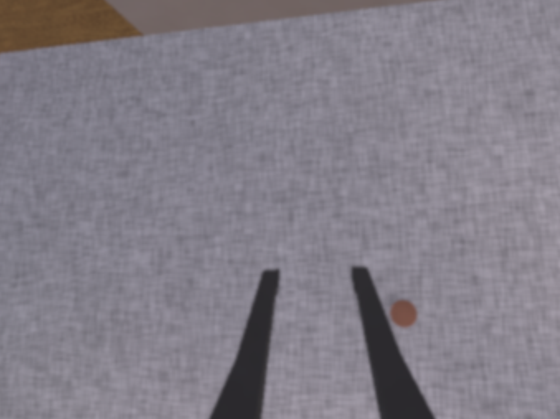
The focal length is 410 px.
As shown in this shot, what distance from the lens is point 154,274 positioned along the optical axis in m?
0.43

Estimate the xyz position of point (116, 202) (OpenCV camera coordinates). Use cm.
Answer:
(-17.3, -1.0, 45.0)

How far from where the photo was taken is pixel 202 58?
443 millimetres

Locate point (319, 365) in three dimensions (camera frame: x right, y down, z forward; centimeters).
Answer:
(3.7, 14.1, 38.3)

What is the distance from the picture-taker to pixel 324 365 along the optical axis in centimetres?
38.2

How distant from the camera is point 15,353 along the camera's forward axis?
0.46 m

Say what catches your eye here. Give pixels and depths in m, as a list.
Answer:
- coin (403, 314): 0.367 m

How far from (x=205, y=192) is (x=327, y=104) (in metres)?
0.15

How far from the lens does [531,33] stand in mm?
363

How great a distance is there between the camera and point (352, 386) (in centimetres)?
37.4

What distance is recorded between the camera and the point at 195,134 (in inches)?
17.16

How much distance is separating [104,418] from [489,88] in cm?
49.1

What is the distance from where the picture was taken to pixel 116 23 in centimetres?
142.0
